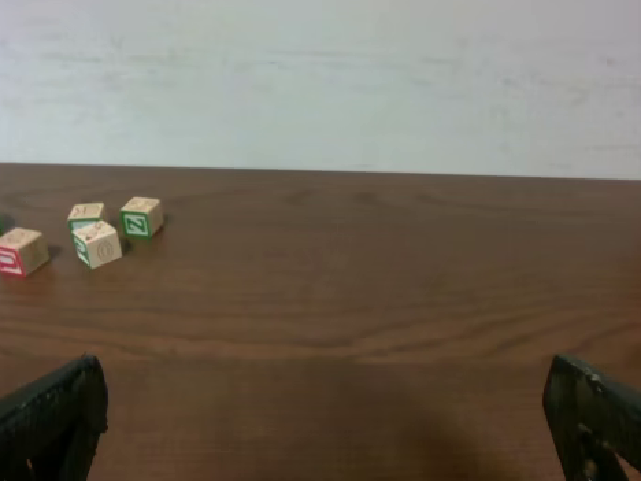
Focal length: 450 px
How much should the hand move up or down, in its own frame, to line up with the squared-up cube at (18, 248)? Down by 98 millimeters.
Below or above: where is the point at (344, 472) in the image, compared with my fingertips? Below.
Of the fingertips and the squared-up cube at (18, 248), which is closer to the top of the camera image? The squared-up cube at (18, 248).
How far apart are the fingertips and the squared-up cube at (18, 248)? 380 millimeters.
